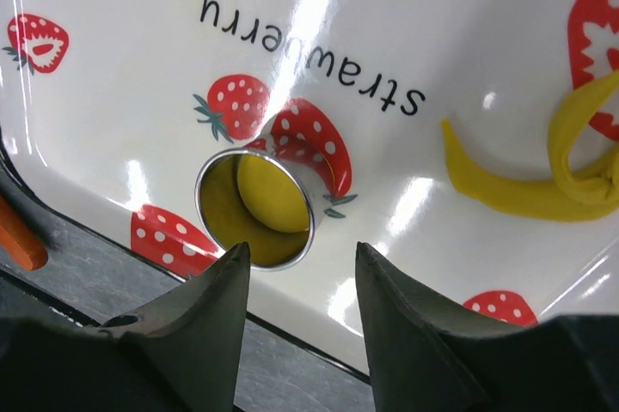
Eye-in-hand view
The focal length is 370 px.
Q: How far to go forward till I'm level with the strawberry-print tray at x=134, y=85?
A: 9.4 cm
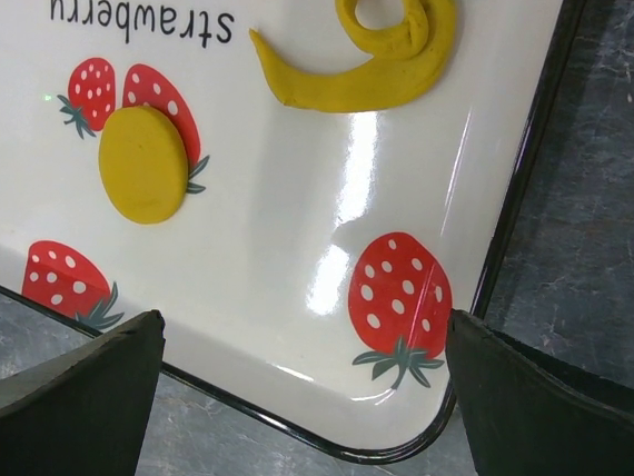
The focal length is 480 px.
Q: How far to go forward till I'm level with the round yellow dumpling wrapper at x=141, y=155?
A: 9.7 cm
